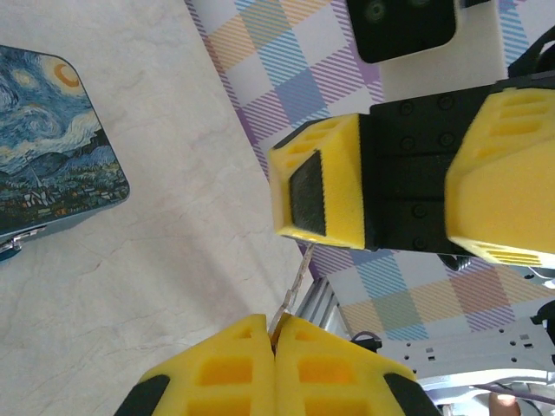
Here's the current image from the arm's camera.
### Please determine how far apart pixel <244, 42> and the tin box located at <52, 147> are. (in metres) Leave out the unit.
0.601

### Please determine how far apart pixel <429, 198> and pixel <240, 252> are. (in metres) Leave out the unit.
0.413

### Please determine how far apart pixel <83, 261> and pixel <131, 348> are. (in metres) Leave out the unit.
0.094

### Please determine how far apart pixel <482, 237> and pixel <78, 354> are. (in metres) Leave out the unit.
0.312

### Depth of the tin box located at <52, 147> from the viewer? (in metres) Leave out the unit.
0.240

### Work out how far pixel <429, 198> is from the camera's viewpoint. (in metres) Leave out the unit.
0.148

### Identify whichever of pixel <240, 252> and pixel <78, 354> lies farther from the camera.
pixel <240, 252>

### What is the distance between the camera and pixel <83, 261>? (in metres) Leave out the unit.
0.311

